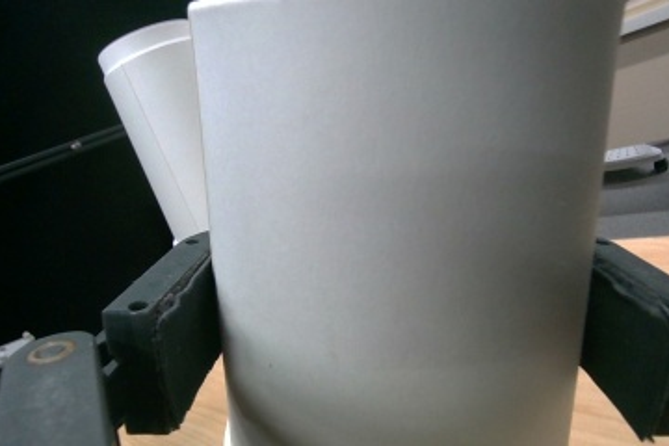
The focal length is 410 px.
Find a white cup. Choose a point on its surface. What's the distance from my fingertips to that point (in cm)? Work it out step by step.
Where the fingertips would meet: at (387, 246), depth ≈ 11.2 cm
White cup: at (404, 116), depth ≈ 5.3 cm
Ahead = object depth - fingertip depth = 5.3 - 11.2 = -5.9 cm
Right of the fingertips ≈ -0.2 cm
Down from the fingertips ≈ -2.1 cm
Total distance = sqrt(ahead^2 + right^2 + down^2) = sqrt((-5.9)^2 + (-0.2)^2 + (-2.1)^2) = 6.3 cm
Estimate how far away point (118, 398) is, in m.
0.064
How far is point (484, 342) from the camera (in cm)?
6.3
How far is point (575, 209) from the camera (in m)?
0.063
